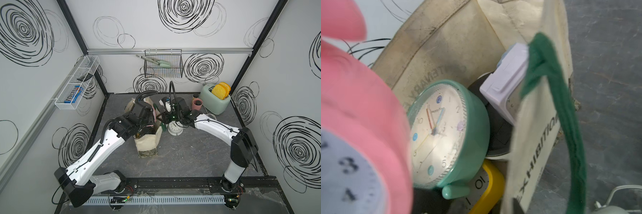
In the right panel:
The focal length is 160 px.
Q: Find the left/right offset of the teal alarm clock near column 444, row 133 relative to the tips of the gripper.
A: 4.7 centimeters to the left
Q: What forward distance along the gripper's pointing direction separates the fingertips from the teal alarm clock near column 444, row 133?
A: 9.0 centimeters
